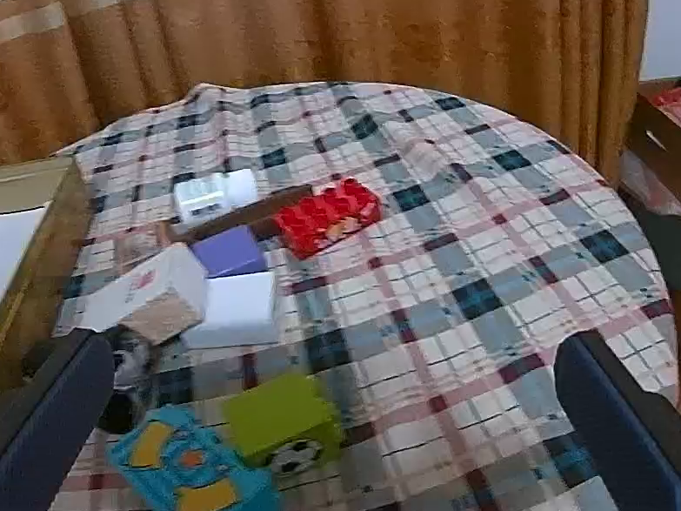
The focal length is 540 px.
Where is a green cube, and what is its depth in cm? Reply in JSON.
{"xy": [283, 416], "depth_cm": 19.8}
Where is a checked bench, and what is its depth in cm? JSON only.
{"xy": [457, 277], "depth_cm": 28.4}
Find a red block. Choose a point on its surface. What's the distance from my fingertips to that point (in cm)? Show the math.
Where the fingertips would meet: at (337, 326), depth ≈ 12.9 cm
Red block: at (327, 218), depth ≈ 33.1 cm
Forward = object depth − fingertip depth = 33.1 − 12.9 = 20.2 cm
Right of the fingertips ≈ -0.4 cm
Down from the fingertips ≈ -1.2 cm
Total distance = √(forward² + right² + down²) = √(20.2² + (-0.4)² + (-1.2)²) = 20.2 cm
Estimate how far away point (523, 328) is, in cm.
24.0
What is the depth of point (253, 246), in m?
0.318
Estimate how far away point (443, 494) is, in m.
0.176
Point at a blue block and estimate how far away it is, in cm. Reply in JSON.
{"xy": [197, 484], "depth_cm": 17.3}
